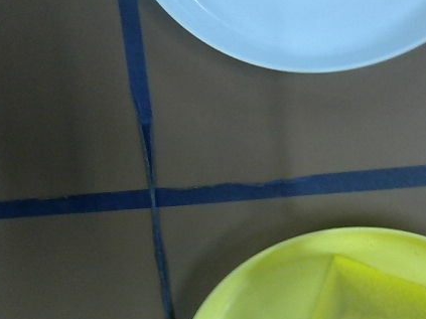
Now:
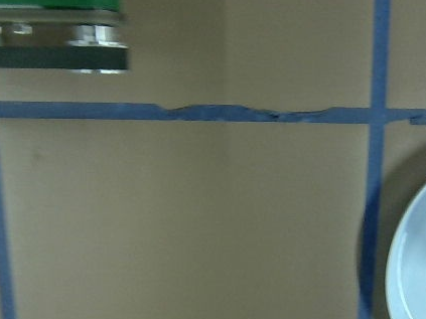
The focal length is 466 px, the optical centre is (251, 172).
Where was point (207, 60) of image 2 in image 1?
out of view
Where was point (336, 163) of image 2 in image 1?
out of view
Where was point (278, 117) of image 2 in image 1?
out of view
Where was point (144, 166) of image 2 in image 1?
out of view
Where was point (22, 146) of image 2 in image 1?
out of view
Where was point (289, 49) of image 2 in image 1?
out of view
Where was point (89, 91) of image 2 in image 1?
out of view
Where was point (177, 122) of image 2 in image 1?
out of view
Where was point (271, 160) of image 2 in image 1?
out of view
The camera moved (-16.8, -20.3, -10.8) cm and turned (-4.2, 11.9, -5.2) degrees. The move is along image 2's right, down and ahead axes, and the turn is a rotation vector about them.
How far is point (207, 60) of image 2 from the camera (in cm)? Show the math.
Match in image 1: out of view, so can't triangulate
Depth: about 28.8 cm
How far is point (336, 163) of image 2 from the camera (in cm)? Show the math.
Match in image 1: out of view, so can't triangulate
Depth: about 30.6 cm
